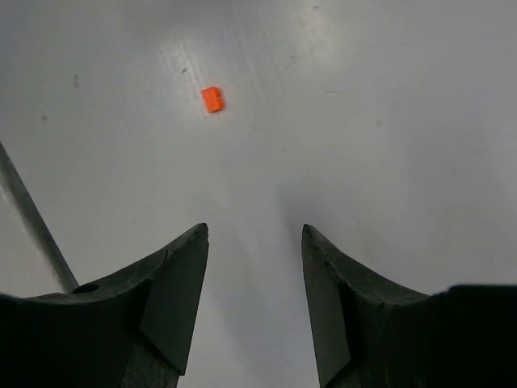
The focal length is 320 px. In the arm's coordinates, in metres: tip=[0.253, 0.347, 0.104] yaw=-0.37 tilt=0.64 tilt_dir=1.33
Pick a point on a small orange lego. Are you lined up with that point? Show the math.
Small orange lego: at (212, 96)
Spot straight below the gripper: (270, 187)
Offset right in the image ≈ -0.041 m
Offset up in the image ≈ 0.066 m
Image right, in the arm's axes = (cos(yaw), sin(yaw)) = (cos(-0.37), sin(-0.37)) = (0.932, -0.362)
Image up, in the arm's axes = (-sin(yaw), cos(yaw)) = (0.362, 0.932)
Move = offset right * image right + offset up * image up = -0.041 * (0.932, -0.362) + 0.066 * (0.362, 0.932) = (-0.014, 0.076) m
New position = tip + move = (0.253, 0.347) + (-0.014, 0.076) = (0.239, 0.423) m
Distance to move = sqrt((-0.014)^2 + 0.076^2) = 0.077 m
Lined up (within 0.02 m)? 0.077 >= 0.02, so no
